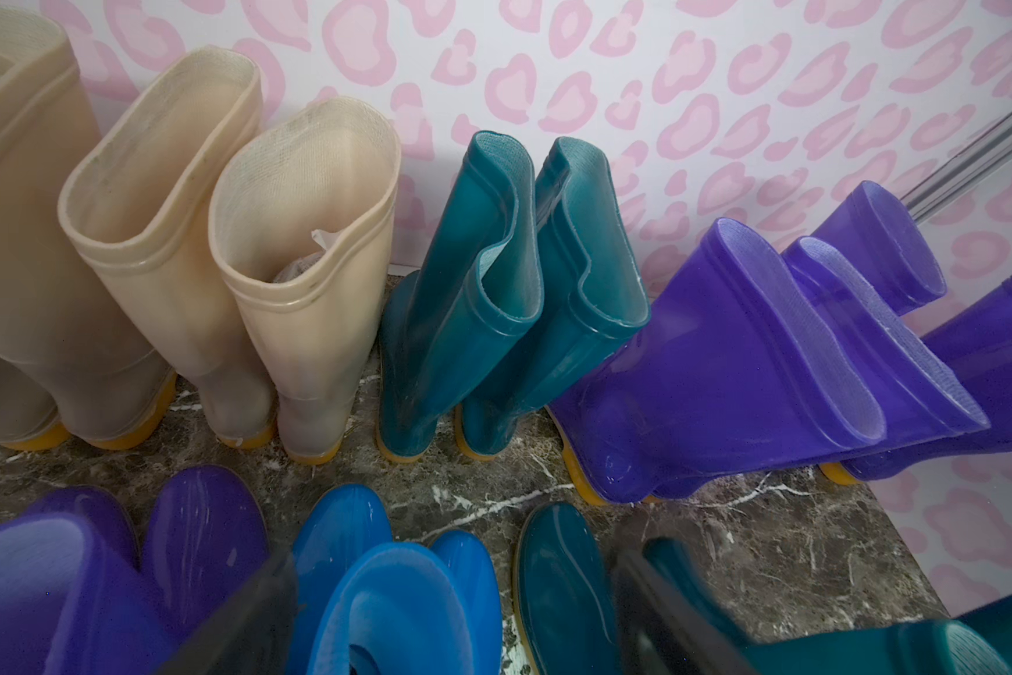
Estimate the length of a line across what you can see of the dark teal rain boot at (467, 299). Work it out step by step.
True span: about 27.4 cm
Endpoints: (385, 456), (533, 175)
Span in pixels = sqrt((533 - 385)^2 + (456 - 175)^2) = 318 px
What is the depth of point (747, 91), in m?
0.445
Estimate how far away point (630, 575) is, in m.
0.086
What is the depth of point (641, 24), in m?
0.386
